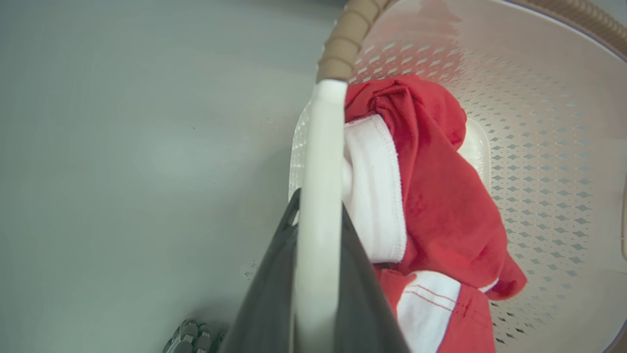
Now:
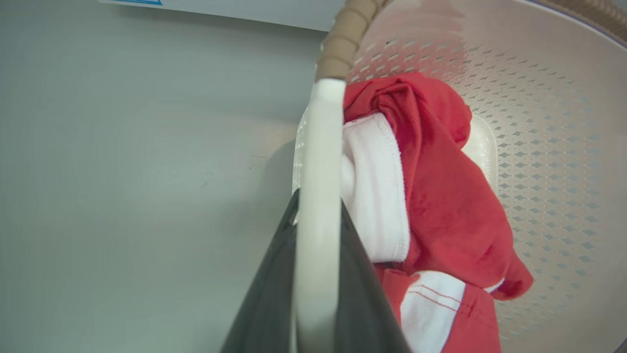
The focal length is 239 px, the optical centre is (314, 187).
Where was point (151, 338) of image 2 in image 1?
[174, 202]
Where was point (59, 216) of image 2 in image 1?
[118, 126]
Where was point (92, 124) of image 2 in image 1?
[137, 74]
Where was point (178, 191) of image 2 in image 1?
[189, 114]
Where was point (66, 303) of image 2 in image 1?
[122, 178]
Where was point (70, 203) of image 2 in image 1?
[125, 118]
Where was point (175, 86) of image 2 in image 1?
[185, 53]
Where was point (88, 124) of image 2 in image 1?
[135, 73]
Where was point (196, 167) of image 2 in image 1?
[199, 100]
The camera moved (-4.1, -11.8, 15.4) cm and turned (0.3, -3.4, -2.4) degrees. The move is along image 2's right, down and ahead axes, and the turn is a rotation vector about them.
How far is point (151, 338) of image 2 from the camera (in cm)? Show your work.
Same point in image 1: (174, 202)
Lens distortion: too large to triangulate
Depth ~ 20.3 cm
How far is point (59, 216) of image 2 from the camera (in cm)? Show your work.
Same point in image 1: (118, 126)
Lens distortion: too large to triangulate
Depth ~ 18.3 cm
